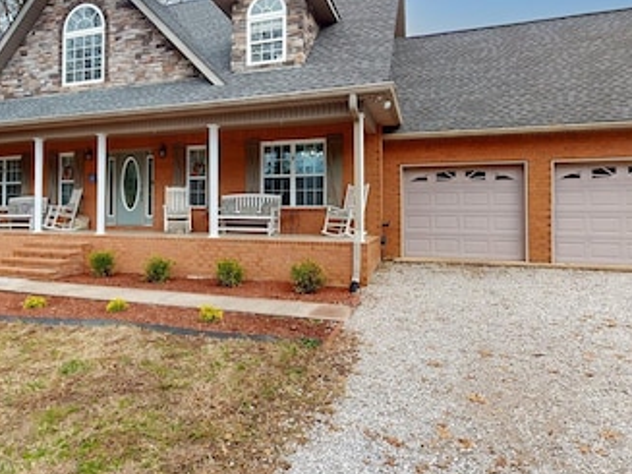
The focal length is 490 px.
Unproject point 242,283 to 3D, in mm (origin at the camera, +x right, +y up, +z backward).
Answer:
(-1311, -772, -8318)

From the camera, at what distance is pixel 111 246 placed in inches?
360

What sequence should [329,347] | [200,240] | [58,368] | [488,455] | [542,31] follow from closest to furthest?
[488,455] → [58,368] → [329,347] → [200,240] → [542,31]

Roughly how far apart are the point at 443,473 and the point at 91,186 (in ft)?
35.3

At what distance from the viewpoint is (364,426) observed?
12.5 ft

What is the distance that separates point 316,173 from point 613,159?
5.55 m

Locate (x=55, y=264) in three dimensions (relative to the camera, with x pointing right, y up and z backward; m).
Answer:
(-4.99, -0.52, -8.69)

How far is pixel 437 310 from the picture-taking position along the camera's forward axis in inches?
282

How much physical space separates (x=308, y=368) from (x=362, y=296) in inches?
119

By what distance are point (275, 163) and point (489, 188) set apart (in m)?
4.49

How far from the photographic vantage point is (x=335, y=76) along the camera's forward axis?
8448 mm

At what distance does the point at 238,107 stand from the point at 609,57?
8648mm

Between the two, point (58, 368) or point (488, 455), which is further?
point (58, 368)

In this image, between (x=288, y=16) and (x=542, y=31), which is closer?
(x=288, y=16)

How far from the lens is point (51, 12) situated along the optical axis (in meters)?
10.6

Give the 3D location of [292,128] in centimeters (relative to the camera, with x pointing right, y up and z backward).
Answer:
(-56, 231, -1025)

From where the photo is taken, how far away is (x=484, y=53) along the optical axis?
42.3 feet

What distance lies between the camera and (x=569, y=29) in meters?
13.1

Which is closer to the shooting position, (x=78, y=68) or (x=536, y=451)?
(x=536, y=451)

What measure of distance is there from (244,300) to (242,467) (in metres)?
4.03

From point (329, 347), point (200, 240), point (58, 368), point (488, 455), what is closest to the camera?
point (488, 455)

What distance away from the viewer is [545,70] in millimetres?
11740

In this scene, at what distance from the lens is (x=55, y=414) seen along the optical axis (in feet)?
11.8
